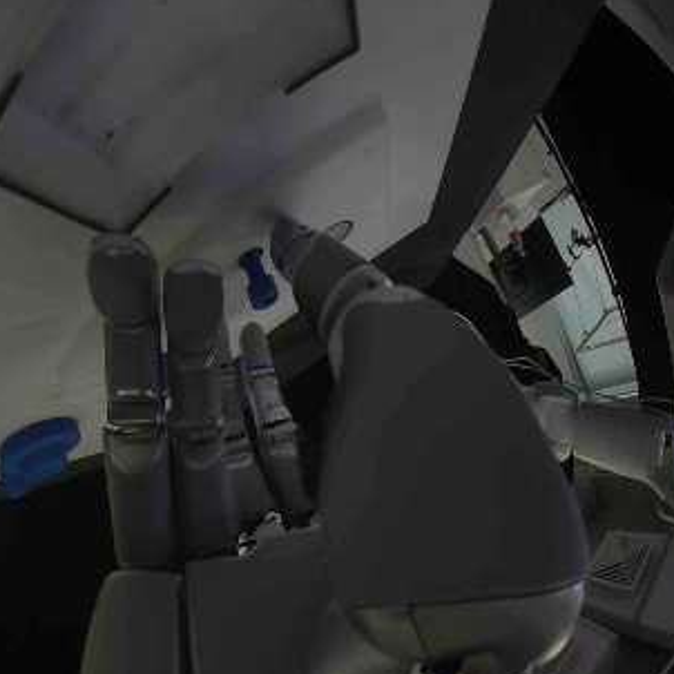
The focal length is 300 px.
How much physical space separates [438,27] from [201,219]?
9.2 cm

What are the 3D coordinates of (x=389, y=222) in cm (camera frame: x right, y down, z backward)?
(3.5, -6.3, -19.8)

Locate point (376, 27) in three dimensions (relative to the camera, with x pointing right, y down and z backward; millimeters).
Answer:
(10, -65, -63)

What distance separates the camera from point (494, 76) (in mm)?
111

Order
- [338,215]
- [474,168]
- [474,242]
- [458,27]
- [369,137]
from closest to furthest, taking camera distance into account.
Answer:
[458,27] < [369,137] < [338,215] < [474,168] < [474,242]

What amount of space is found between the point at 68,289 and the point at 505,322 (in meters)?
1.563

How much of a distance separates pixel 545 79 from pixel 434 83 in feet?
0.364

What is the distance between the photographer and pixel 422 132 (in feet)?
0.411

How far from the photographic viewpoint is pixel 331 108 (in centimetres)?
8.3

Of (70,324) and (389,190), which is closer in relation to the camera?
(70,324)

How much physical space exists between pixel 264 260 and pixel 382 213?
0.079 metres

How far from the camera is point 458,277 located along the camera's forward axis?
1349mm

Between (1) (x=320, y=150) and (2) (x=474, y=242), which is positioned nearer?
(1) (x=320, y=150)

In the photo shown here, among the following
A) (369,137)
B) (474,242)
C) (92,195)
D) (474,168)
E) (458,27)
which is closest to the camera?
(92,195)

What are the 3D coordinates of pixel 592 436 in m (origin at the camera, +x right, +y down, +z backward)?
(0.436, 0.133, -0.393)

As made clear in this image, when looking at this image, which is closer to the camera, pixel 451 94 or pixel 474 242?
pixel 451 94

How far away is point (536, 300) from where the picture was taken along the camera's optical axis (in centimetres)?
148.7

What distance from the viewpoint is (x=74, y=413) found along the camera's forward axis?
0.492ft

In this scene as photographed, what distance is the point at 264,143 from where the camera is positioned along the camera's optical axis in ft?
0.267

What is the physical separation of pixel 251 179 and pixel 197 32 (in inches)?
2.19

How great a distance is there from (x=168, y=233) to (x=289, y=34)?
6.7cm

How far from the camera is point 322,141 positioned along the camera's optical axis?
0.310 feet

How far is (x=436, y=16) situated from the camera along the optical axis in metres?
0.068
